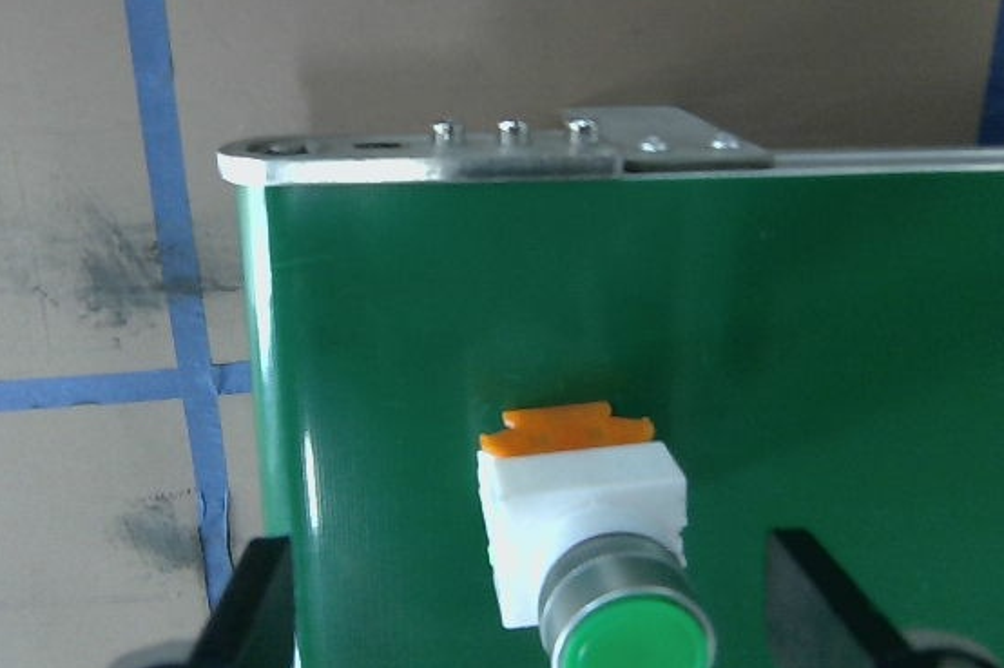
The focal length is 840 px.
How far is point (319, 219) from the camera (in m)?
0.17
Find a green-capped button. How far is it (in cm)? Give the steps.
Pixel: (640, 643)
Endpoints: (566, 642), (707, 642)
Span in the image = 707 − 566 = 141 px
True span ≈ 2.7 cm
Distance from the camera = focal length × true span ÷ span in the image = 840 × 2.7 ÷ 141 = 16.1 cm
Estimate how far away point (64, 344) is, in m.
0.25
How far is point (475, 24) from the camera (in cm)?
22.9
